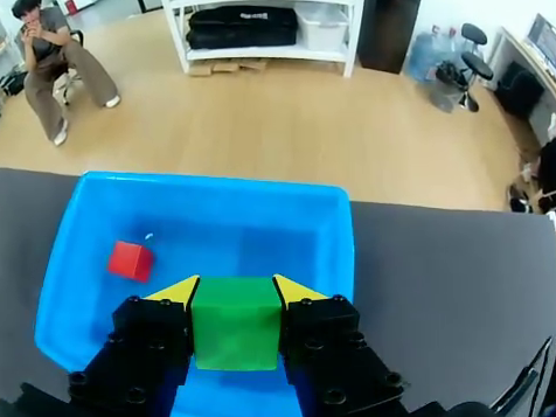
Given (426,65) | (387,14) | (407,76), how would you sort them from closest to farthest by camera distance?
1. (387,14)
2. (426,65)
3. (407,76)

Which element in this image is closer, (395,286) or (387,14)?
(395,286)

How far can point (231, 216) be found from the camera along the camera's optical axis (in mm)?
205

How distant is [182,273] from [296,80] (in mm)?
1489

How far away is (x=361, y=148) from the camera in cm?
118.8

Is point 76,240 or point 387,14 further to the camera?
point 387,14

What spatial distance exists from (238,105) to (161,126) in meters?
0.47

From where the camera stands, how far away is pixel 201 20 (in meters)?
1.18

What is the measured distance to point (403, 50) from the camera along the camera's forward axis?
1283mm

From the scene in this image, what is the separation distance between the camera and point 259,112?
1.28 m

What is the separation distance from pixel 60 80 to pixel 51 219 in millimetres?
2204

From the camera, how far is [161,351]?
61 millimetres

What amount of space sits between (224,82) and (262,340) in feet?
5.23

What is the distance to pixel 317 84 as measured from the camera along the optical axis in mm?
1387

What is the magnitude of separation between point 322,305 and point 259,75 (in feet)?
5.28

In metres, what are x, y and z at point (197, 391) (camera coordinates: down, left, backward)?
(0.147, 0.056, -0.148)

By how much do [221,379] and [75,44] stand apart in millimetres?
1914

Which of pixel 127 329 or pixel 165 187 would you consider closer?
pixel 127 329

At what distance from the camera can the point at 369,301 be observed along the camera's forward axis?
202 millimetres

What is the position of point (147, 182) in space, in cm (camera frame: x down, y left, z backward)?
(-1.8, 9.7, -16.7)

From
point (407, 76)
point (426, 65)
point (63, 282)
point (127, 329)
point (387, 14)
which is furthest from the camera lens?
point (407, 76)

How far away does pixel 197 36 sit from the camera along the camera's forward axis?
1213mm

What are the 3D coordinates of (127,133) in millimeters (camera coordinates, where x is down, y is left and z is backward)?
(-445, 896, -1243)
